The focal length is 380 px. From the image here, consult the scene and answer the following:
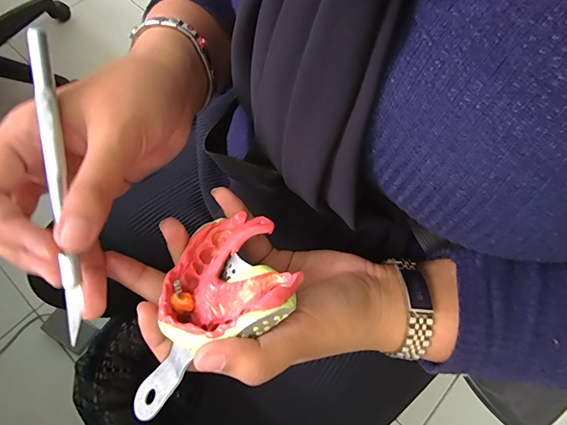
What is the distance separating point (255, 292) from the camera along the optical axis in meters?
0.17

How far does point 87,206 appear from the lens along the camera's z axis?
0.16 metres

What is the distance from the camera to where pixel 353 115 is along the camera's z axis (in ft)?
0.55

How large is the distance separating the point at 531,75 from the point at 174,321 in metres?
0.17

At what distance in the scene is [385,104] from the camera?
161 millimetres

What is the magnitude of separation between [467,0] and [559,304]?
6.51 inches

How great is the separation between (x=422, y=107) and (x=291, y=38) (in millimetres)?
63

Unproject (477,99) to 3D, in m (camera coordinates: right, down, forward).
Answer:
(0.072, -0.042, 0.139)

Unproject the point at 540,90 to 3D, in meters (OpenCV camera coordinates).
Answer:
(0.086, -0.041, 0.126)

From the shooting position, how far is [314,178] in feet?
0.63

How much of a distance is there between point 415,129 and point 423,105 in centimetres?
1.0

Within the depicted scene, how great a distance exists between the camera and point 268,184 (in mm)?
265

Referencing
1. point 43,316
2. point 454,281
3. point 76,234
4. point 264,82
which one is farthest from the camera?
point 43,316

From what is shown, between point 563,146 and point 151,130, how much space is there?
6.70 inches

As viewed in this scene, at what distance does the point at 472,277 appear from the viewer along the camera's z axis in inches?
8.49

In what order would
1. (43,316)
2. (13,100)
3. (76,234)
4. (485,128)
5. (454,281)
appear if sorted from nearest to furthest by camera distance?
(485,128), (76,234), (454,281), (43,316), (13,100)

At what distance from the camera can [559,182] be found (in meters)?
0.13

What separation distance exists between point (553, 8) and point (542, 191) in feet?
0.20

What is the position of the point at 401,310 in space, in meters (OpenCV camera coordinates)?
(0.064, 0.053, 0.204)

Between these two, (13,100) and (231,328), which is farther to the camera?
(13,100)

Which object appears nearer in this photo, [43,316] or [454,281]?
[454,281]

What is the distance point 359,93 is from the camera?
0.526 feet

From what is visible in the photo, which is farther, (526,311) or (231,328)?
(526,311)
